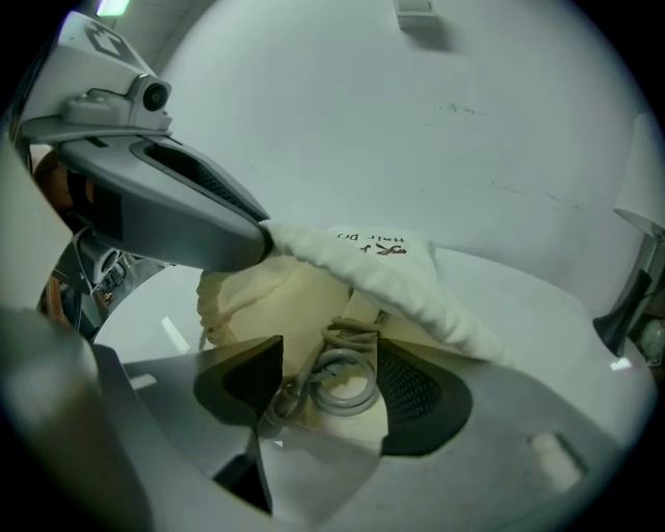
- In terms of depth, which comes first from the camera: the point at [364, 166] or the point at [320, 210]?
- the point at [364, 166]
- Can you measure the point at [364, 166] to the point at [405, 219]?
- 155mm
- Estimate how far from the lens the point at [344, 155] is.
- 325mm
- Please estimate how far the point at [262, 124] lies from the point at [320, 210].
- 328mm
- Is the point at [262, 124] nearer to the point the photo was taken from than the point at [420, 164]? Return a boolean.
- false
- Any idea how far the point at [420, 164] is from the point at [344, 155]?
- 171mm
